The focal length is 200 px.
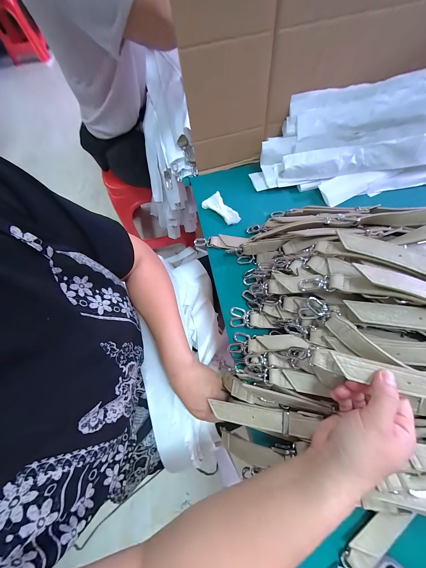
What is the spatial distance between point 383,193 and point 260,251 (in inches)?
13.09

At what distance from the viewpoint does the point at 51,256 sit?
0.604 feet

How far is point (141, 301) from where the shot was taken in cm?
33.4

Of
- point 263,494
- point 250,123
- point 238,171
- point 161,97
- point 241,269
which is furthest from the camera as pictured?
point 161,97

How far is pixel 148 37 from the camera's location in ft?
1.677

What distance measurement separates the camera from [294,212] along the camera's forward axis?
0.405 m

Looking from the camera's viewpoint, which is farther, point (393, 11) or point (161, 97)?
point (161, 97)

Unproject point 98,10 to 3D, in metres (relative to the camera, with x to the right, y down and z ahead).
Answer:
(-0.246, -0.590, 0.424)

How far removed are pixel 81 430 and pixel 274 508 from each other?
19.2cm

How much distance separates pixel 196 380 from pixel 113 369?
5.93 inches

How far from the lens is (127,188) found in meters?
0.881

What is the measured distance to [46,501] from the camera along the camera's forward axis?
145 millimetres

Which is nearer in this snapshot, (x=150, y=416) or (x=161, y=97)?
(x=150, y=416)

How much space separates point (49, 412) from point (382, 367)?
0.310 metres

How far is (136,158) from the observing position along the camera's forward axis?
70.6 centimetres

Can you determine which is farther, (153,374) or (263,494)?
(153,374)

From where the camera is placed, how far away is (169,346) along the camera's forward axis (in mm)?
333

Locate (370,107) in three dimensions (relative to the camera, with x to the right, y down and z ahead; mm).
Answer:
(304, -342, 380)

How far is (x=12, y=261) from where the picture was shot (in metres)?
0.158

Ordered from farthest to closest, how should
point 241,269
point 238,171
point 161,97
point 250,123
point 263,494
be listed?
point 161,97 → point 238,171 → point 250,123 → point 241,269 → point 263,494

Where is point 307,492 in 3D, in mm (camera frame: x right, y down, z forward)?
(86, 189, 179)

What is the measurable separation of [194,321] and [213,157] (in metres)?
0.443

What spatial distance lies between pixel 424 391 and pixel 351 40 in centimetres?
58.9
